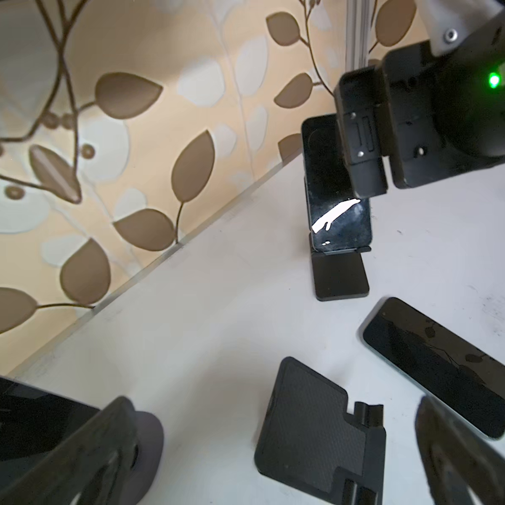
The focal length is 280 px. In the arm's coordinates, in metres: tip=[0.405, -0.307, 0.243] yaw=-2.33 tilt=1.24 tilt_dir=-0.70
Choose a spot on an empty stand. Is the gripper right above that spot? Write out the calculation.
Empty stand: at (314, 428)
Going straight down, the gripper lands at: (304, 477)
Gap right in the picture: about 0.009 m
Gap up in the picture: about 0.027 m
Picture right, in the arm's axes = (cos(yaw), sin(yaw)) = (cos(-2.33), sin(-2.33)) = (-0.688, -0.725)
Picture up, in the arm's axes = (-sin(yaw), cos(yaw)) = (0.725, -0.688)
Move = gap right * picture right + gap up * picture up = 0.009 * (-0.688, -0.725) + 0.027 * (0.725, -0.688) = (0.013, -0.025) m
Target = tip + move = (0.405, -0.307) + (0.013, -0.025) = (0.418, -0.332) m
Length of the move = sqrt(0.013^2 + (-0.025)^2) = 0.028 m
Lined up (within 0.02 m)? 0.028 >= 0.02, so no
